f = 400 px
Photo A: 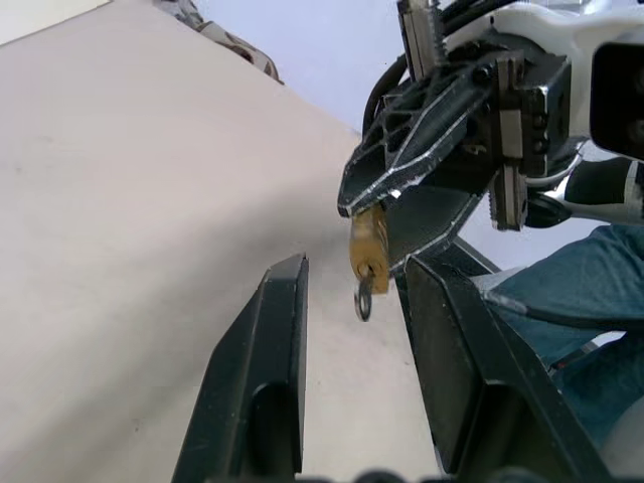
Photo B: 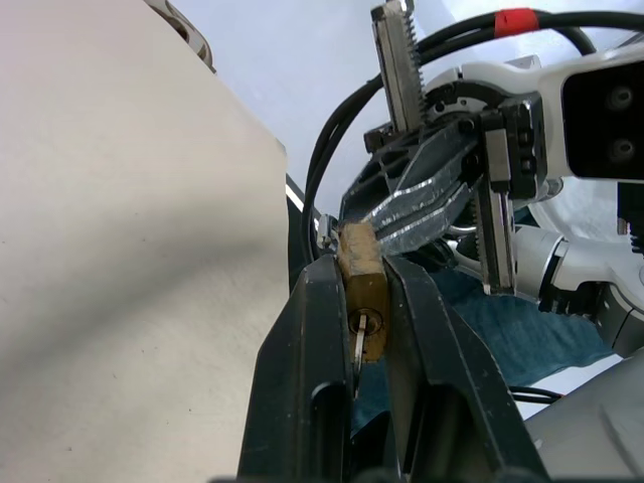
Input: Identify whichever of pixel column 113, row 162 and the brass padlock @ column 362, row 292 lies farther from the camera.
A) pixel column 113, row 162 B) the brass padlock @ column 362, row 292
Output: A
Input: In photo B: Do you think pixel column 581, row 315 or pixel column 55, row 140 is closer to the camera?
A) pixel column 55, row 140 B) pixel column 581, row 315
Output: A
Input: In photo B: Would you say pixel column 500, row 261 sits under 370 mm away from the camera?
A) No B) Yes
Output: B
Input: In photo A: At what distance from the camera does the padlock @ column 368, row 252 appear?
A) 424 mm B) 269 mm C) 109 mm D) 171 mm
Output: C
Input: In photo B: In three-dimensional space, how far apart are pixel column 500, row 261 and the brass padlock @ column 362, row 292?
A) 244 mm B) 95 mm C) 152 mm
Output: B
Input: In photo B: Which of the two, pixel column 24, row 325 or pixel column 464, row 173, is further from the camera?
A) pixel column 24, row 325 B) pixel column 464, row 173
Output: A
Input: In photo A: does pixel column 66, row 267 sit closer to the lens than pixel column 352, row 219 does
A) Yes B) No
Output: B
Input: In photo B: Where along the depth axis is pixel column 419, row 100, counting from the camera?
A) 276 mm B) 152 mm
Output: B
